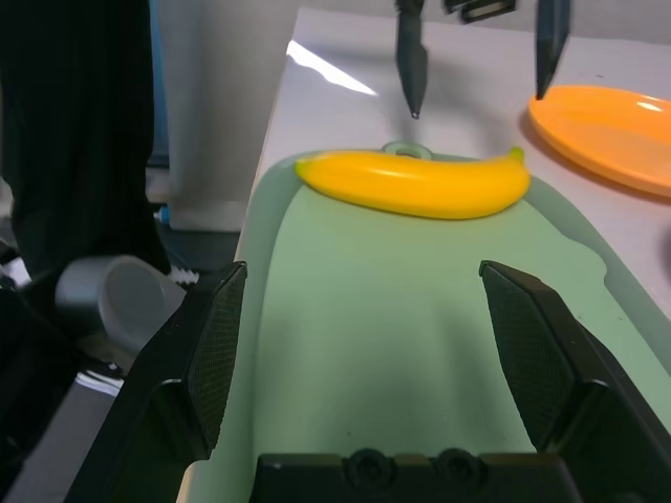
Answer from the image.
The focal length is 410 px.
1. Quick one: the surface at (517, 192) or the surface at (95, 486), which is farther out from the camera?
(1) the surface at (95, 486) (2) the surface at (517, 192)
2
2. What distance is there between the surface at (517, 192) and the surface at (484, 209)?
(1) 77 mm (2) 48 mm (3) 30 mm (4) 19 mm
3
3. Quick one: depth of the surface at (570, 290)?
(1) 402 mm (2) 716 mm (3) 226 mm (4) 1274 mm
3
4. Ranking the surface at (484, 209) and the surface at (209, 476) by distance from the camera, which comes out farther?
(1) the surface at (209, 476) (2) the surface at (484, 209)
2
5. Let me know whether the surface at (472, 181) is farther from the camera than 130 mm.
(1) No (2) Yes
2
6. Depth of the surface at (477, 170) from the viewer?
(1) 134 mm (2) 68 mm (3) 265 mm
3
